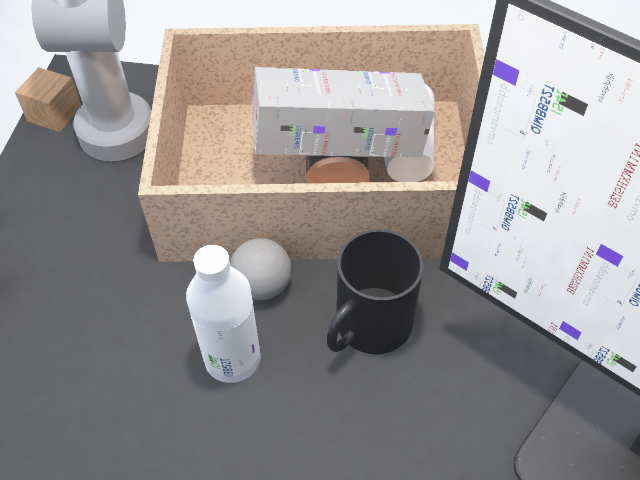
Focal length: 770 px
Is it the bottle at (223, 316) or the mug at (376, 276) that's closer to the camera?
Looks like the bottle.

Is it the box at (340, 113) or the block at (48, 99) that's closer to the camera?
Looks like the box.

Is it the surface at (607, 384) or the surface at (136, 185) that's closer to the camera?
Looks like the surface at (607, 384).

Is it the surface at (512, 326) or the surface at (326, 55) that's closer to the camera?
Looks like the surface at (512, 326).

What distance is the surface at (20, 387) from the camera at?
It's roughly 78.5 cm from the lens.

